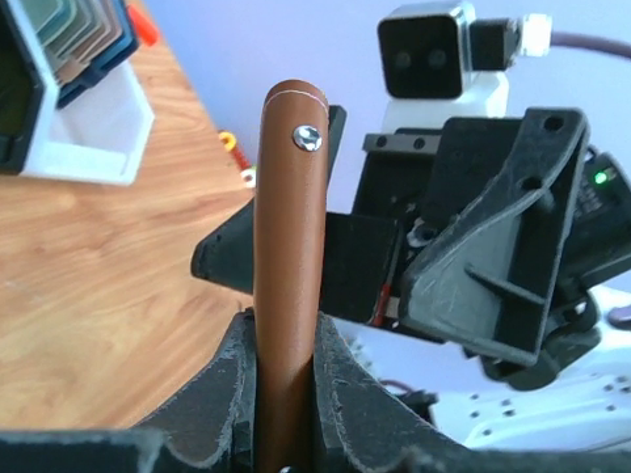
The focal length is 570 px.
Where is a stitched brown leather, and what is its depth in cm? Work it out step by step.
Location: (289, 222)
Edge pixels: (256, 321), (315, 324)
Apparent size = sqrt((315 - 256)**2 + (324 - 321)**2) = 59 px
True size ~ 1.2 cm
Depth = focal length * true size / apparent size = 570 * 1.2 / 59 = 11.6 cm
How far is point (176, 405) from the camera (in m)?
0.088
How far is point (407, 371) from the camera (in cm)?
86.4
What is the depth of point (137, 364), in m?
0.459
